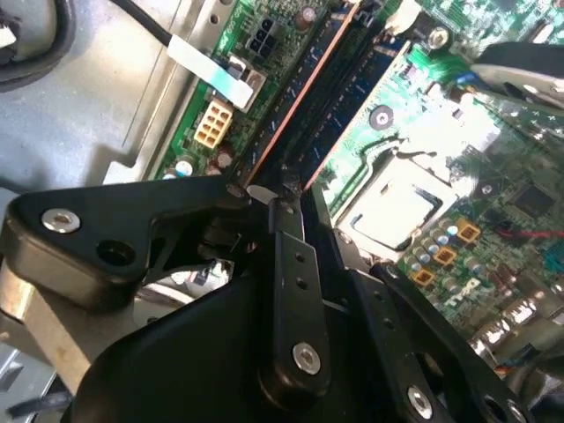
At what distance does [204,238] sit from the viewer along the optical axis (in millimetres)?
103

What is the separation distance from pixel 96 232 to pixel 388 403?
65 millimetres

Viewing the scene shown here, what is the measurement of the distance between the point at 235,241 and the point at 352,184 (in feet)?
0.302

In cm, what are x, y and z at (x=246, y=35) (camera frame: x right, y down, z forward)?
(-1.4, -7.3, 14.4)

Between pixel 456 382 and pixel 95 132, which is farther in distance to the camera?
pixel 95 132

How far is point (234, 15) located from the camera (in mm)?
141

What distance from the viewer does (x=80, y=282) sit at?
64 mm

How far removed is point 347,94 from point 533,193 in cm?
12.9

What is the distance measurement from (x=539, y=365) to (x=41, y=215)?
23.0 centimetres

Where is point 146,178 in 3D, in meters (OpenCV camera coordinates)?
(-0.071, -0.017, 0.183)

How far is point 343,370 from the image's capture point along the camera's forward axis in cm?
7.3

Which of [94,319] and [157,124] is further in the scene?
[157,124]

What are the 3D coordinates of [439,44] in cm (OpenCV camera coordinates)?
(6.9, -7.2, 15.0)

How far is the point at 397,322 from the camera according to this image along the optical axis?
8.5 cm

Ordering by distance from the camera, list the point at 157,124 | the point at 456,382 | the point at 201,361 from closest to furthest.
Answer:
the point at 201,361 < the point at 456,382 < the point at 157,124

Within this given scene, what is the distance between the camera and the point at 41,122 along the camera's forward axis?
17.2 cm

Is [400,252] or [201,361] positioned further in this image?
[400,252]

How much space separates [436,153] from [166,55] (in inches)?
5.49

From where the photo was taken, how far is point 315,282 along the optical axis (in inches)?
3.39

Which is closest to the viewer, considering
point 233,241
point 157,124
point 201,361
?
point 201,361

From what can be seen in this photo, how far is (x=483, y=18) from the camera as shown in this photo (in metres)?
0.146

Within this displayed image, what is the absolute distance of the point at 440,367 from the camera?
0.090 m

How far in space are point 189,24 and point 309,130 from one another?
71 millimetres
